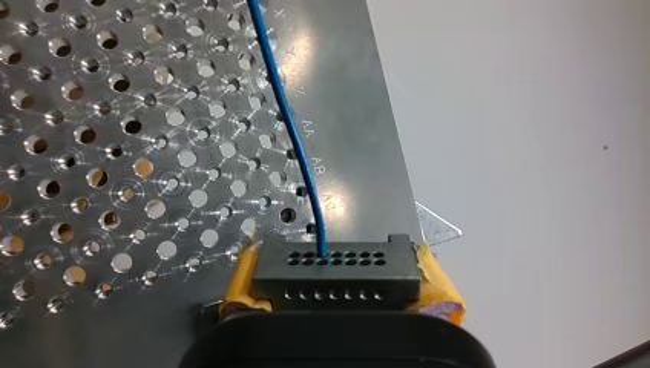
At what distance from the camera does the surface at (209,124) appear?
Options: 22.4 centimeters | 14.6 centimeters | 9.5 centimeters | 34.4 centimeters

22.4 centimeters

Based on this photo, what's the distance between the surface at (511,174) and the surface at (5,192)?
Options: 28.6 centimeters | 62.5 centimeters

28.6 centimeters

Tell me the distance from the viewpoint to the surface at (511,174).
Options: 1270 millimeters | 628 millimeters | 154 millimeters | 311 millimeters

311 millimeters

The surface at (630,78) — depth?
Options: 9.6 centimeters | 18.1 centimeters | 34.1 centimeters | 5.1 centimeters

34.1 centimeters

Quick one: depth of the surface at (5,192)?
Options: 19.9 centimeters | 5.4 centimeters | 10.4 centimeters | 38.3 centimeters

19.9 centimeters

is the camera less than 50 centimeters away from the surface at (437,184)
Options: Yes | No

Yes

